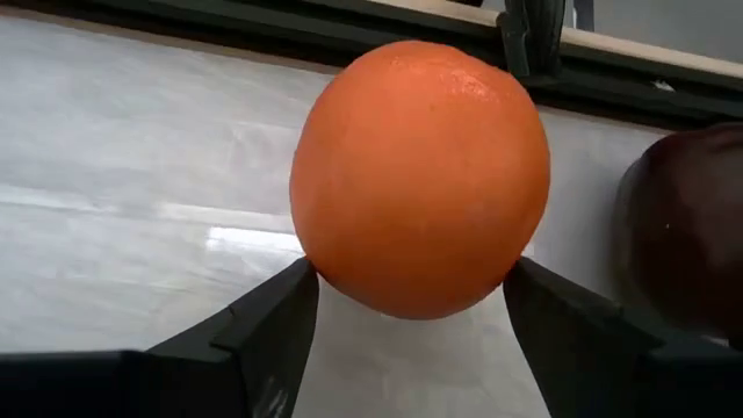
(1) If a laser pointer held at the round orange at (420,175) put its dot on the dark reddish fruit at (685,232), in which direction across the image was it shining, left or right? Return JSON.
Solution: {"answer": "right"}
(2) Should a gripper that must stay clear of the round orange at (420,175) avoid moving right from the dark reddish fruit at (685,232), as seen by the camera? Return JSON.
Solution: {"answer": "no"}
